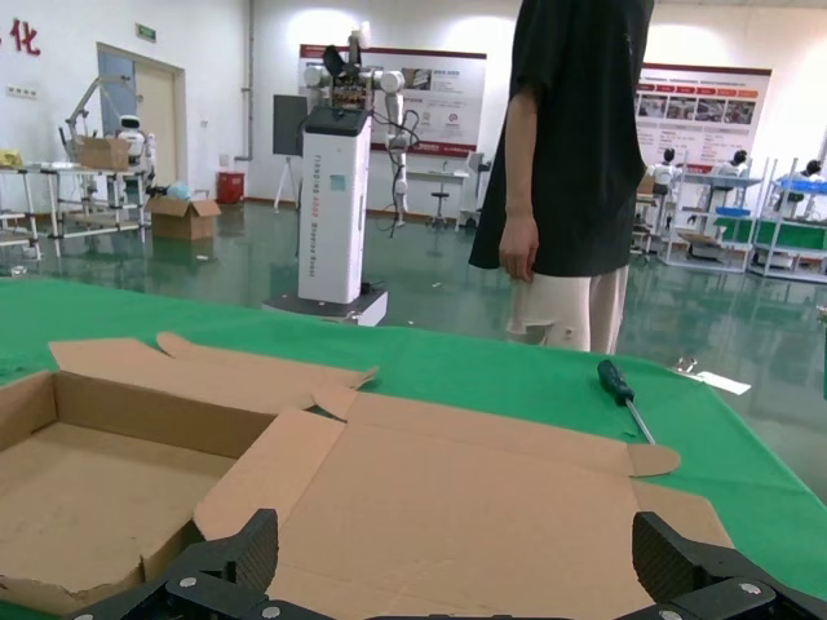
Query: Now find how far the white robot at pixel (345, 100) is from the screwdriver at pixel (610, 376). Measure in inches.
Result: 91.6
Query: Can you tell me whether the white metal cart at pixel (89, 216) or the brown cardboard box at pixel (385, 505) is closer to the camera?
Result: brown cardboard box
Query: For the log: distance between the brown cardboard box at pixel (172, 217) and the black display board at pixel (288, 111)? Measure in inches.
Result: 83.2
